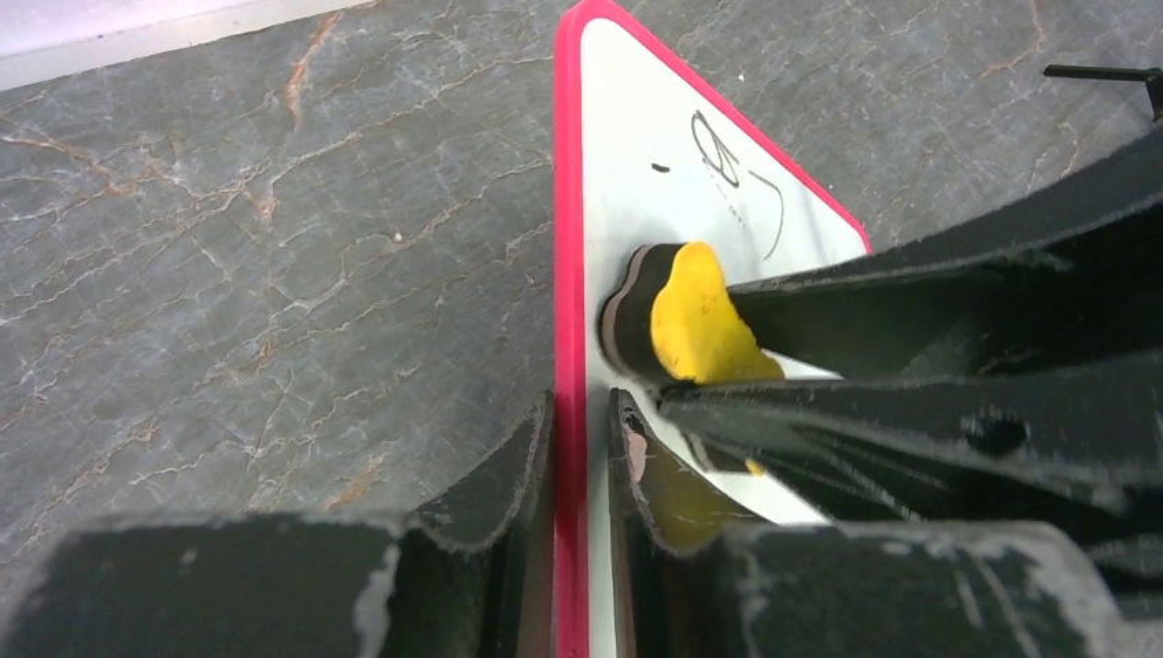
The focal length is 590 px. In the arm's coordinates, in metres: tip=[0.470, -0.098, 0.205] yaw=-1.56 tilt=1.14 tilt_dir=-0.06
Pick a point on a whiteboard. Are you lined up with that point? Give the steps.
Whiteboard: at (672, 172)
Going straight down, the gripper lands at: (583, 404)
Gap right in the image: about 0.031 m
Gap up in the image: about 0.076 m
Image right, in the arm's axes = (cos(yaw), sin(yaw)) = (cos(-1.56), sin(-1.56)) = (0.011, -1.000)
Image up, in the arm's axes = (-sin(yaw), cos(yaw)) = (1.000, 0.011)
Move = gap right * image right + gap up * image up = 0.031 * (0.011, -1.000) + 0.076 * (1.000, 0.011) = (0.076, -0.030) m
Target = tip + move = (0.470, -0.098) + (0.076, -0.030) = (0.546, -0.128) m
Length of the move = sqrt(0.076^2 + (-0.030)^2) = 0.082 m
Lined up (within 0.02 m)? 0.082 >= 0.02, so no
